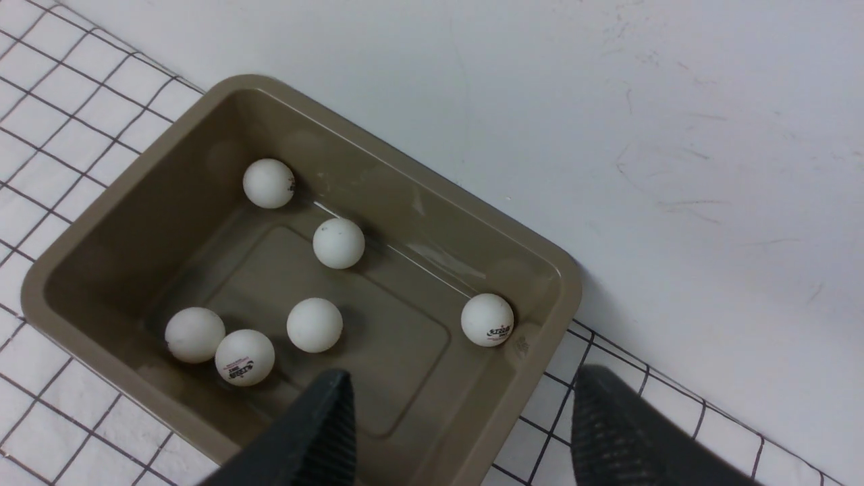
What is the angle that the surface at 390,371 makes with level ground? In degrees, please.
1
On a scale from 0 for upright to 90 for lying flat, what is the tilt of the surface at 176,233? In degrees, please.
10
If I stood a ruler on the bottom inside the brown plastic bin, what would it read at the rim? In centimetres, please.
9.1
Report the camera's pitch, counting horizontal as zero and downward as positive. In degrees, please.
64
